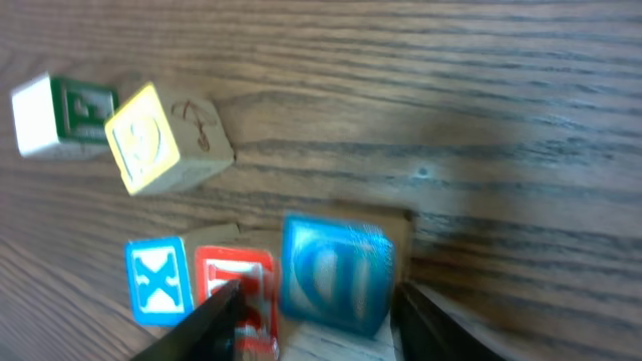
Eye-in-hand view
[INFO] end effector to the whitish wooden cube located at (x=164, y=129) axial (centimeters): 3.7
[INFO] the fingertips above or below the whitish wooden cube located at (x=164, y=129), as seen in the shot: below
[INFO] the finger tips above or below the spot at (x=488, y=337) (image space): above
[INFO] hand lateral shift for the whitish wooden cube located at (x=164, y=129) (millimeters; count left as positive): 53
